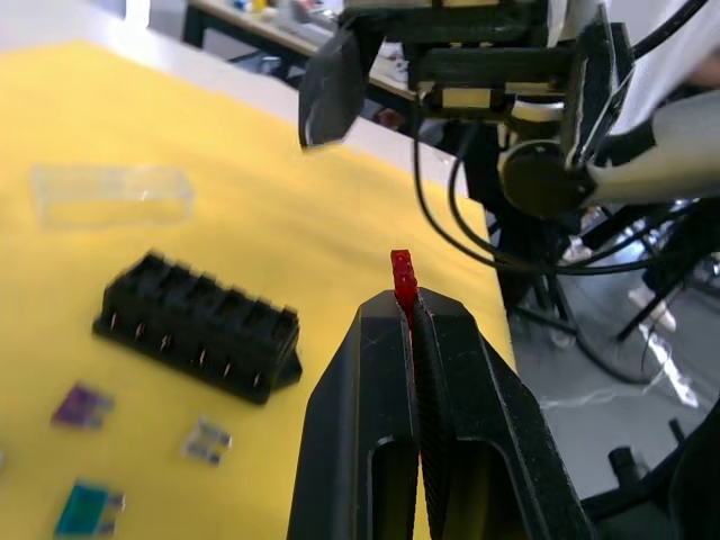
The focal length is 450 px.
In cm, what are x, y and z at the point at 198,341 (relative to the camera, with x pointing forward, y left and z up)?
(22.0, 8.2, -3.7)

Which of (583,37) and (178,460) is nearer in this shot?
(583,37)

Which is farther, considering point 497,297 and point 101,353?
point 497,297

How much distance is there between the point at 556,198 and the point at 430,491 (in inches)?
13.24

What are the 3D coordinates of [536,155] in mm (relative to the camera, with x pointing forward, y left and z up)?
(337, -132, 85)

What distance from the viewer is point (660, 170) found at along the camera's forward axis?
33.3 centimetres

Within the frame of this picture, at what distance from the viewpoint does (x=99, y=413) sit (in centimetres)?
19.6

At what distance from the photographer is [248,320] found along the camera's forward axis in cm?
23.2

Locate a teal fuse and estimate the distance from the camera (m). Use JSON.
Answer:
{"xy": [89, 509], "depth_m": 0.164}

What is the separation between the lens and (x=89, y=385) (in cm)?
20.5

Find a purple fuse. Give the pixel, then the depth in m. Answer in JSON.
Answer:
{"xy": [82, 405], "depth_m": 0.195}

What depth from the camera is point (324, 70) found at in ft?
0.486

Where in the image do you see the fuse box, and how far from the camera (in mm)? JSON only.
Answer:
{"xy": [200, 325], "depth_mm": 217}

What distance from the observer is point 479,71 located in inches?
6.69

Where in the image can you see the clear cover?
(111,194)

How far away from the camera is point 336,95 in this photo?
154 mm

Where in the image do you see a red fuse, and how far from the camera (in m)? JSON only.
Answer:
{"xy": [402, 278], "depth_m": 0.095}

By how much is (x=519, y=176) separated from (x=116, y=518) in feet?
1.087

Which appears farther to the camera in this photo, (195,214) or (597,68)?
(195,214)

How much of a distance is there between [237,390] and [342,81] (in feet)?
0.510

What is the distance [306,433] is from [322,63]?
0.418 feet

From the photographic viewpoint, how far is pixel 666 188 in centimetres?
33.9
